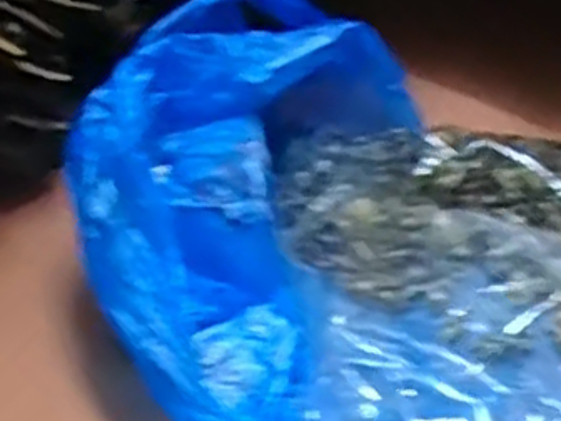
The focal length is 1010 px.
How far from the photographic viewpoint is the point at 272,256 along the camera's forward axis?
1.190 ft

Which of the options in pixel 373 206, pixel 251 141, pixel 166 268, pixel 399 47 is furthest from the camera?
pixel 399 47

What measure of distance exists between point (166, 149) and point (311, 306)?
7.9 cm

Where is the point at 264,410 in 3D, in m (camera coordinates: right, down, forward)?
(-0.005, 0.065, 0.325)

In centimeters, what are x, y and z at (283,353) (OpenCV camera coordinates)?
(0.1, 4.8, 34.0)

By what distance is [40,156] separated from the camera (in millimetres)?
427

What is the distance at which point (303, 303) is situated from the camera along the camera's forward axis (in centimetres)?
35.6

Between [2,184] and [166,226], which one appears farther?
[2,184]

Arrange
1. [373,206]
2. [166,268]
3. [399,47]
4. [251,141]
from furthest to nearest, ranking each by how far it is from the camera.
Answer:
[399,47]
[373,206]
[251,141]
[166,268]

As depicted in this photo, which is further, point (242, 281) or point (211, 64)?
point (211, 64)

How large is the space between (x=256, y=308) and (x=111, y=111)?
89 millimetres

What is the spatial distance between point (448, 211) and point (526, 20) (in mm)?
229

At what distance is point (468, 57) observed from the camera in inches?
23.53

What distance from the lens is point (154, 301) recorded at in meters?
0.332

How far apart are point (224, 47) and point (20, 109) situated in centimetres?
8.6

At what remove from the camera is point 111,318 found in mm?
333

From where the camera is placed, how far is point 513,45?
59.9 cm

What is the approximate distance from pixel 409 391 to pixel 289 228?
0.083 metres

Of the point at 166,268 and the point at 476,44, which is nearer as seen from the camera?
the point at 166,268

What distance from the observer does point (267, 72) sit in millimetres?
408

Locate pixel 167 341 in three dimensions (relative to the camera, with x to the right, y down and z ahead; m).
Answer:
(-0.037, 0.043, 0.327)

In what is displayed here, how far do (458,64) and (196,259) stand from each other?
305mm

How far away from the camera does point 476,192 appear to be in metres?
0.406
